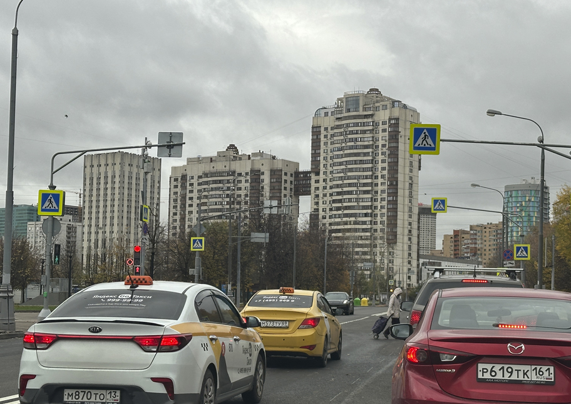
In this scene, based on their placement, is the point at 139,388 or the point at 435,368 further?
the point at 139,388

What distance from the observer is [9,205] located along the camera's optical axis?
2459 centimetres

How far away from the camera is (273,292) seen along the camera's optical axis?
15722mm

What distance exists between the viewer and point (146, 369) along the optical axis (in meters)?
7.16

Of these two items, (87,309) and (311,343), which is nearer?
(87,309)

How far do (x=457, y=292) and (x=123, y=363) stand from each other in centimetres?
307

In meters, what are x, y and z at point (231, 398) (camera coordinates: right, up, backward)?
(-0.61, -2.21, -8.90)

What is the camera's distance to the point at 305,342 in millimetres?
14624

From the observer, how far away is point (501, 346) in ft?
18.6

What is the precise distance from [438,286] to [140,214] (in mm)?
26198

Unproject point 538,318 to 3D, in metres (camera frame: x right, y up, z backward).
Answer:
(2.01, -0.92, -6.25)

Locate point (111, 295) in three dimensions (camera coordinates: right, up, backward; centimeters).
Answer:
(-179, -96, -814)

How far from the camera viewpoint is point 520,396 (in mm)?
5538

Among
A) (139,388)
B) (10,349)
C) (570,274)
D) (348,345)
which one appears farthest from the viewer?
(570,274)

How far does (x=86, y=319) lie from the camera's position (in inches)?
293

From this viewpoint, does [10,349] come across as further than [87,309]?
Yes

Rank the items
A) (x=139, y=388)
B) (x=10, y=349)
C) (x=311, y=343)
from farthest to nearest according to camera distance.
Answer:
(x=10, y=349) > (x=311, y=343) > (x=139, y=388)

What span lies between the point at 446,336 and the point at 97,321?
3.33 metres

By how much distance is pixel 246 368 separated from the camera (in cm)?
950

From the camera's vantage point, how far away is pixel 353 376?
13731 millimetres

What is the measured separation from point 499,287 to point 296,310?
26.3 feet

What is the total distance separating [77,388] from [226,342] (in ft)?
6.21

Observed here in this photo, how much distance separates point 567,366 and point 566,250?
63.5m
